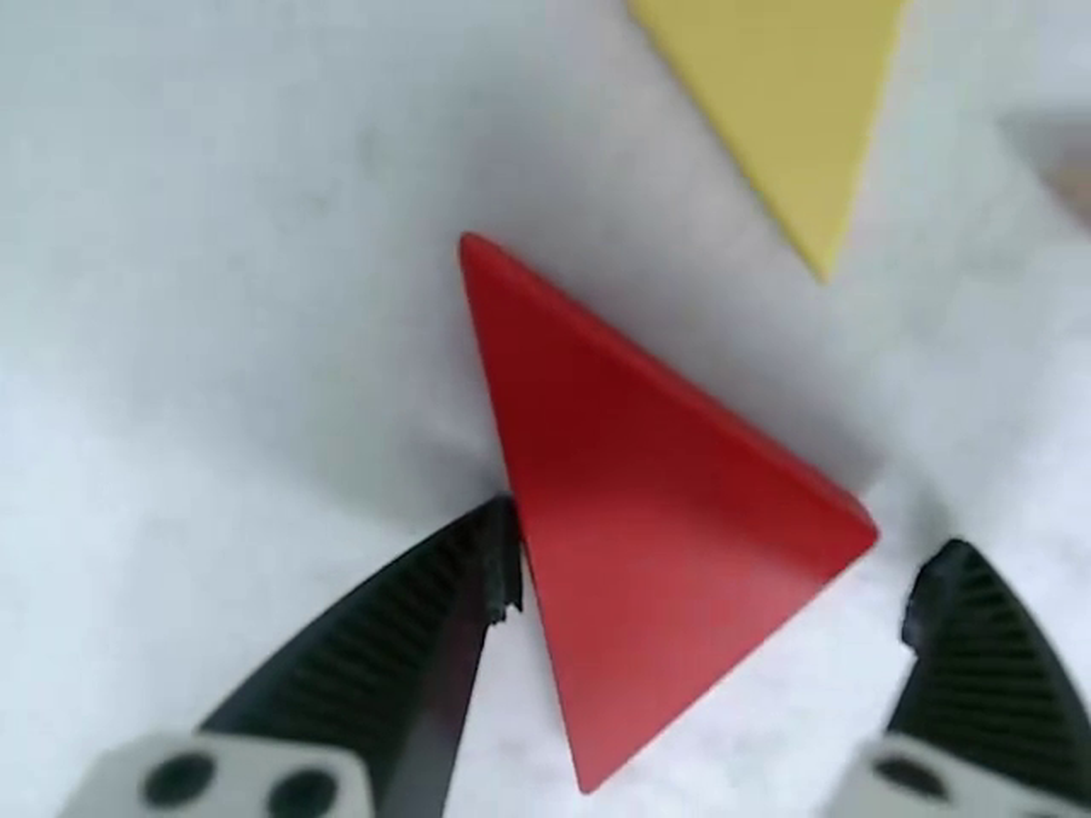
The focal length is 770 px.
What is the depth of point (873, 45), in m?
0.101
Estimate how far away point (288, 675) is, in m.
0.089
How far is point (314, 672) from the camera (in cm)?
9.0
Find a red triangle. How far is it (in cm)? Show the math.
Location: (655, 527)
Endpoints: (518, 515), (790, 452)
Apparent size = √((790 − 518)² + (515 − 452)²) = 279 px
Real size ≈ 4.5 cm
Depth = focal length × real size ÷ apparent size = 770 × 4.5 ÷ 279 = 12.4 cm
